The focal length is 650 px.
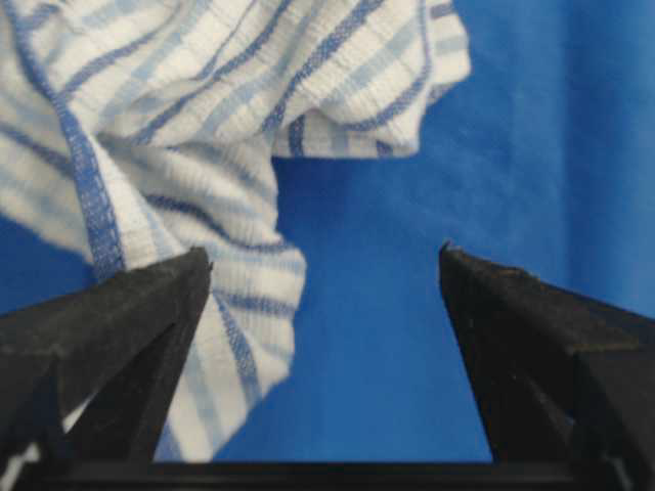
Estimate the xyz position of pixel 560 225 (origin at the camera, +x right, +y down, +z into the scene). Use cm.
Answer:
(8.4, -0.5, 22.4)

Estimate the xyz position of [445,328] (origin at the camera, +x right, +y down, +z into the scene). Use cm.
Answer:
(4.4, 3.0, 22.0)

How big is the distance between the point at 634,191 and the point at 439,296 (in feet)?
0.254

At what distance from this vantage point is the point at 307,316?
218 millimetres

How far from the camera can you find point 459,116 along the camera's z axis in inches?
8.86

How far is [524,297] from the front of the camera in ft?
0.389

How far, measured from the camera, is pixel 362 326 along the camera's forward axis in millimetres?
218

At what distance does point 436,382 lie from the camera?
0.715 ft

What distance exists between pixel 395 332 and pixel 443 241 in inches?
1.38

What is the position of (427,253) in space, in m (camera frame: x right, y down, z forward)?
(0.038, 0.004, 0.221)

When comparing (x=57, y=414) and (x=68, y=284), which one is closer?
(x=57, y=414)

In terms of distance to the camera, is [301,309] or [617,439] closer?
[617,439]

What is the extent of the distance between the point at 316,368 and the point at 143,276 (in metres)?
0.095

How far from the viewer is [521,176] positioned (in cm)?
22.5

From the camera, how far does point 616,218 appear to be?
0.736 feet

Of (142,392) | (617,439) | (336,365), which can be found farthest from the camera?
(336,365)

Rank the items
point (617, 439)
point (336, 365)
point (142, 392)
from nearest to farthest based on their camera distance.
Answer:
point (617, 439) → point (142, 392) → point (336, 365)

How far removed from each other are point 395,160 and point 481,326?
0.101 metres

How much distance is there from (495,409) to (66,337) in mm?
82

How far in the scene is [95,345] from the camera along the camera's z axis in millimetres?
103

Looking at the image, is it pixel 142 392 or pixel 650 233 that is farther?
pixel 650 233

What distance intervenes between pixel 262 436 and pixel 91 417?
0.094 meters

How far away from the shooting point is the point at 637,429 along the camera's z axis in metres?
0.082
